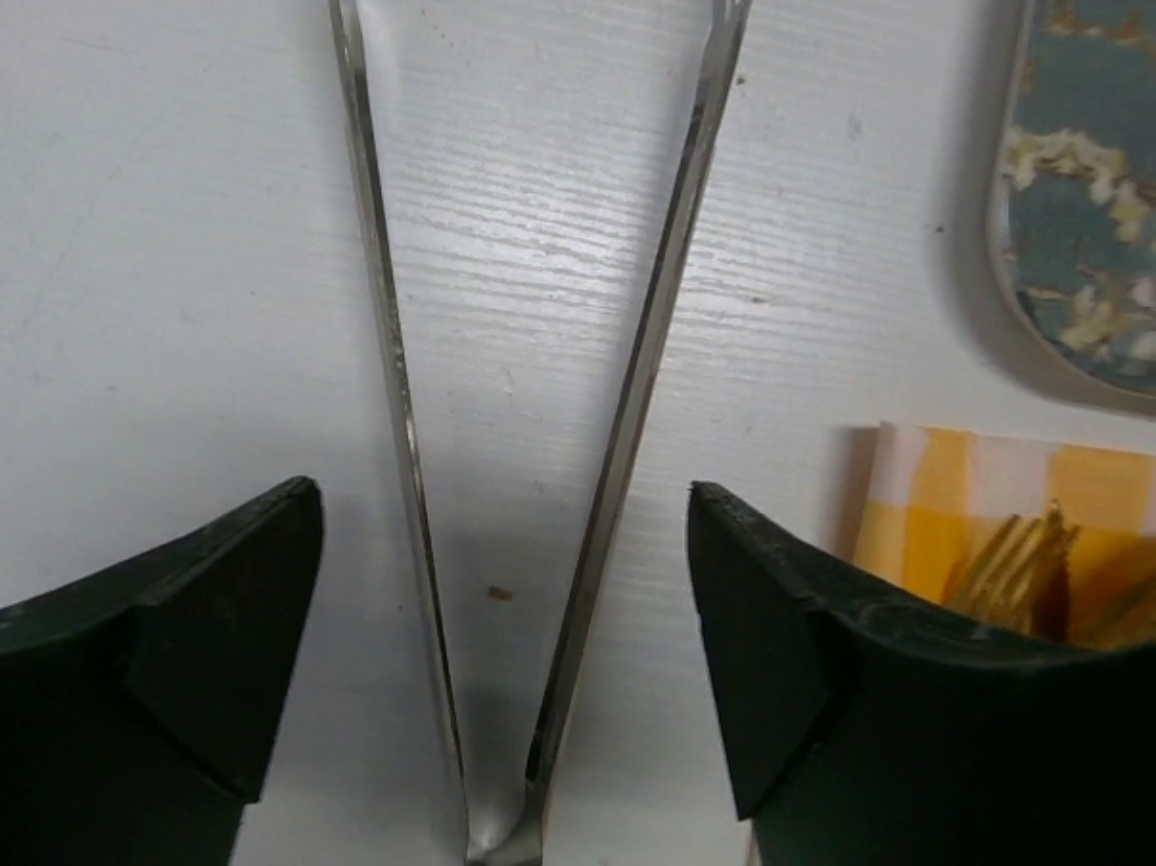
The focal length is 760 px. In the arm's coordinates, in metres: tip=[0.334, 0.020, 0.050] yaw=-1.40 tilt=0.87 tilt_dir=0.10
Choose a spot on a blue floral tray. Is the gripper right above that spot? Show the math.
Blue floral tray: at (1076, 161)
Going straight down, the gripper lands at: (494, 476)
Gap right in the image: about 0.152 m
Gap up in the image: about 0.082 m
Image right, in the arm's axes = (cos(yaw), sin(yaw)) = (cos(-1.40), sin(-1.40)) = (0.170, -0.985)
Image up, in the arm's axes = (-sin(yaw), cos(yaw)) = (0.985, 0.170)
Move = gap right * image right + gap up * image up = 0.152 * (0.170, -0.985) + 0.082 * (0.985, 0.170) = (0.107, -0.136) m
Target = tip + move = (0.334, 0.020) + (0.107, -0.136) = (0.441, -0.116) m
Length of the move = sqrt(0.107^2 + (-0.136)^2) = 0.173 m
Lined up (within 0.02 m)? 0.173 >= 0.02, so no
